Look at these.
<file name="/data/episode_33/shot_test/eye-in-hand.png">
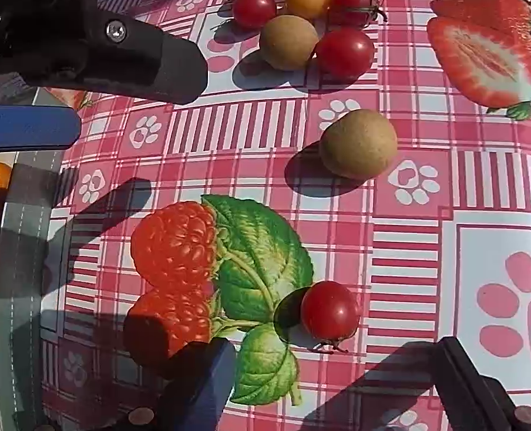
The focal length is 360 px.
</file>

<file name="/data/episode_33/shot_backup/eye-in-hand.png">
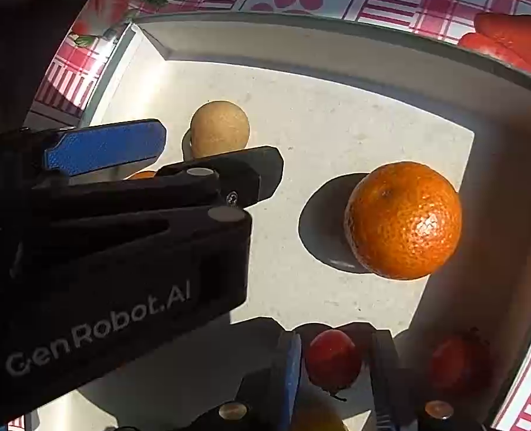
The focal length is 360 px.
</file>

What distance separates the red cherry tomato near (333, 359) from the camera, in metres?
Around 0.109 metres
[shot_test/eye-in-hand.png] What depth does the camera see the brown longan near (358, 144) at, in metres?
Around 0.117 metres
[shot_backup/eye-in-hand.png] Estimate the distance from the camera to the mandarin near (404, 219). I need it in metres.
Around 0.095 metres
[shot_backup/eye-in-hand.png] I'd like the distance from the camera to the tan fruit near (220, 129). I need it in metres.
Around 0.142 metres
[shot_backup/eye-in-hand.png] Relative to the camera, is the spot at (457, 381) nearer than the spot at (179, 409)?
Yes
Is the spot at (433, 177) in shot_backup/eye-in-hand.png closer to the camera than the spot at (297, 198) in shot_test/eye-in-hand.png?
Yes
